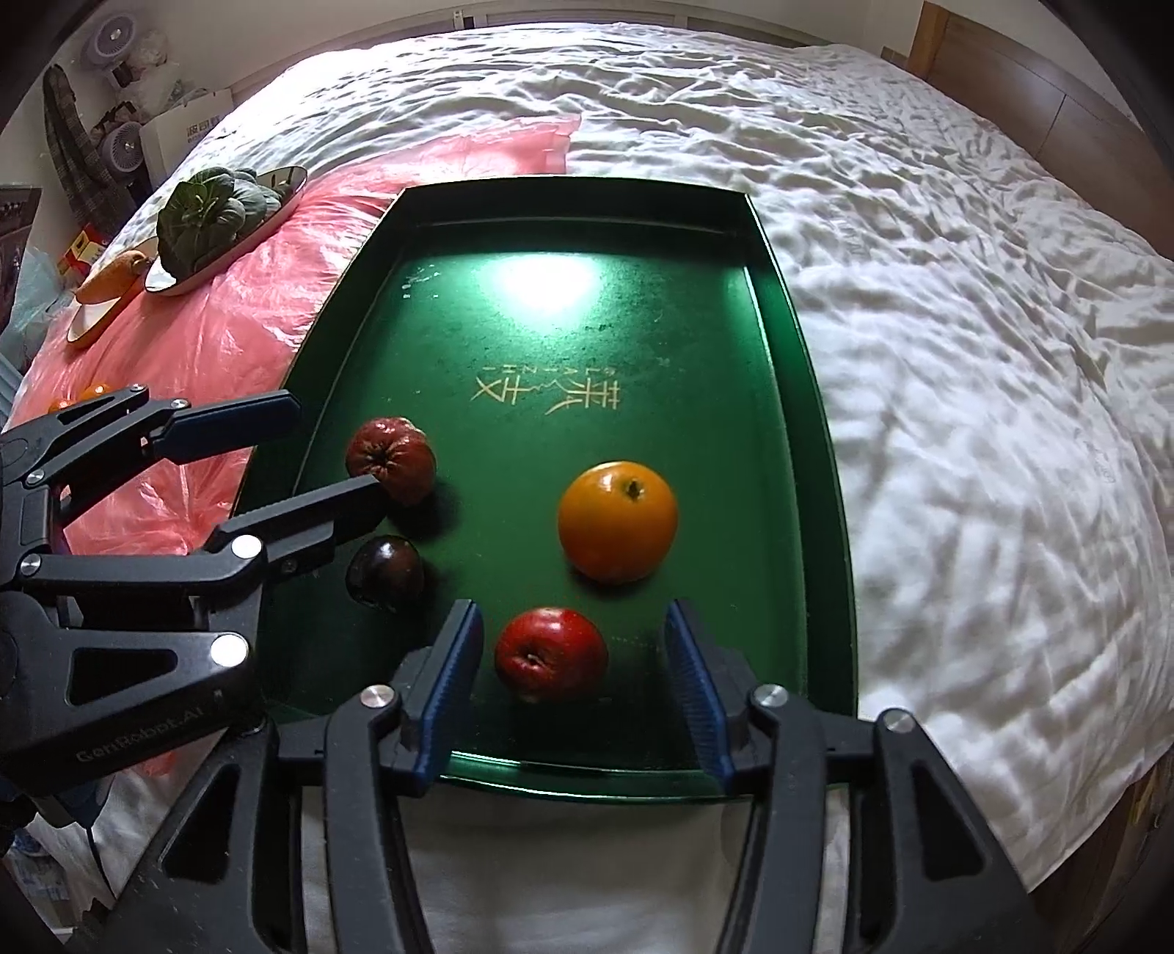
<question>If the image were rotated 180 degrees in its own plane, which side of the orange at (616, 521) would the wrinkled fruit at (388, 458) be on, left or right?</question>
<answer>right</answer>
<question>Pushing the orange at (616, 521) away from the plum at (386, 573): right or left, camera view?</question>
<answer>right</answer>
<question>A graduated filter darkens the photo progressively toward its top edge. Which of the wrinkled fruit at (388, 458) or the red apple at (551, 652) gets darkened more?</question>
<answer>the wrinkled fruit</answer>
